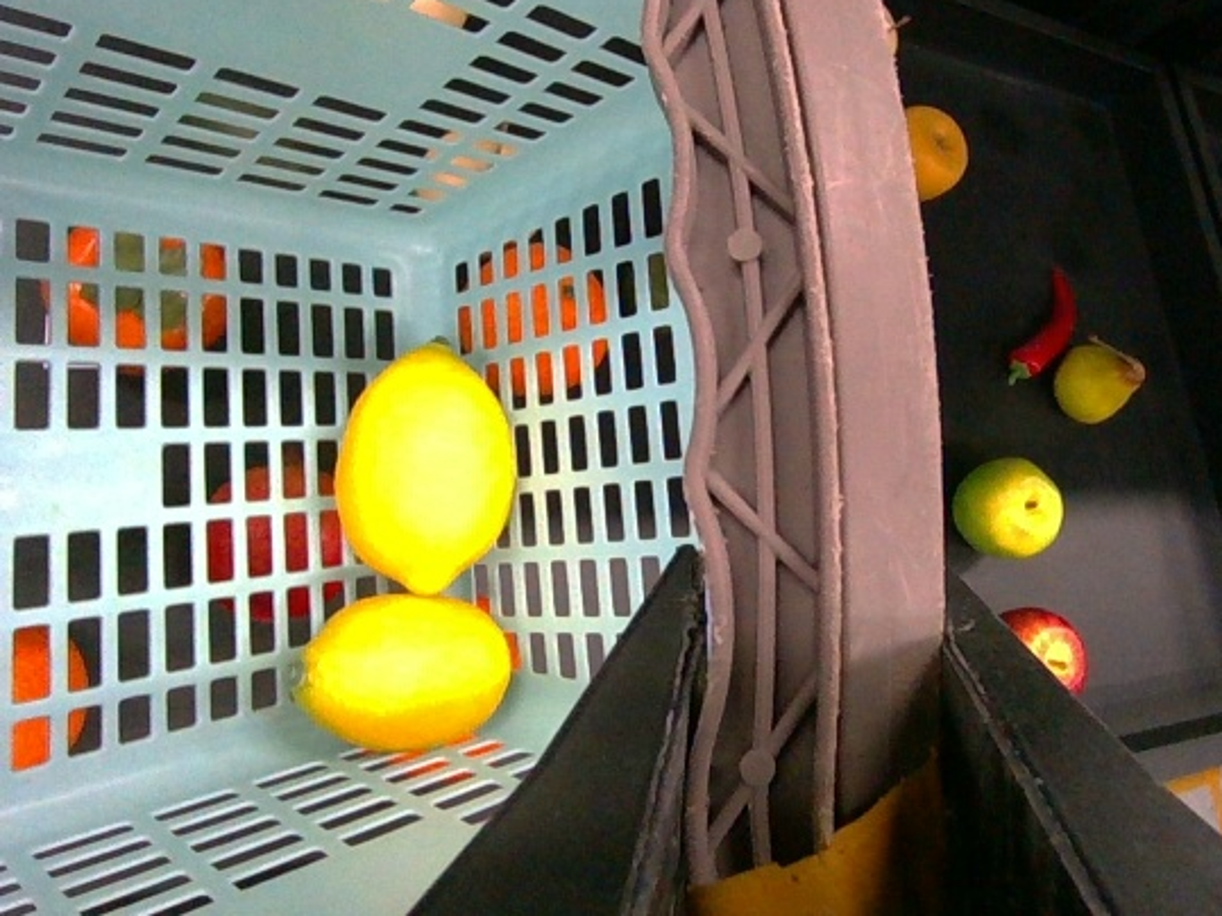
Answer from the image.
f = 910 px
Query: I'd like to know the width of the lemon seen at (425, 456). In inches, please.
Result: around 2.7 inches
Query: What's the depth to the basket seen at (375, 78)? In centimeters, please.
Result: around 26.1 centimeters
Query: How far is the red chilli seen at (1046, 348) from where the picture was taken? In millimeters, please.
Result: around 833 millimeters
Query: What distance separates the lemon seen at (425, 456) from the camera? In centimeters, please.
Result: around 30.4 centimeters
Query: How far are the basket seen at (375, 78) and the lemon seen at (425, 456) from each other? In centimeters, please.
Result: around 12.1 centimeters
